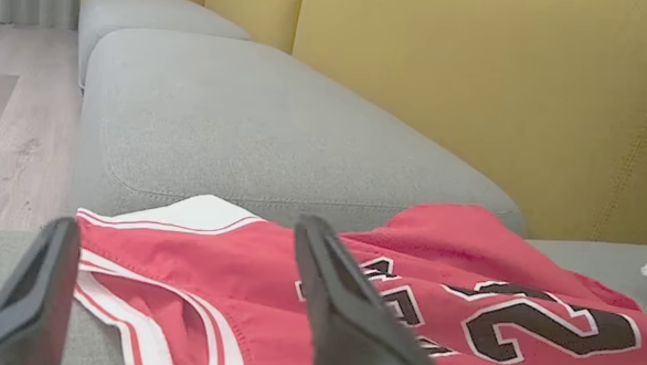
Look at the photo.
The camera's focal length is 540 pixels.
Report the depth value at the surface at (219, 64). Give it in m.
The depth is 1.074m.
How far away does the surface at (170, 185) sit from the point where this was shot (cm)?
The camera is 56.5cm from the surface at (170, 185).
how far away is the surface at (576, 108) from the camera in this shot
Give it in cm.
It's 79.4cm away.
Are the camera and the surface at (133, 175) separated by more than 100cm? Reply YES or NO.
NO.
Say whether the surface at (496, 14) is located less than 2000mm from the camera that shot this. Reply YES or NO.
YES.
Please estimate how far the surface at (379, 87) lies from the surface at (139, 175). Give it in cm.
They're about 73.5cm apart.
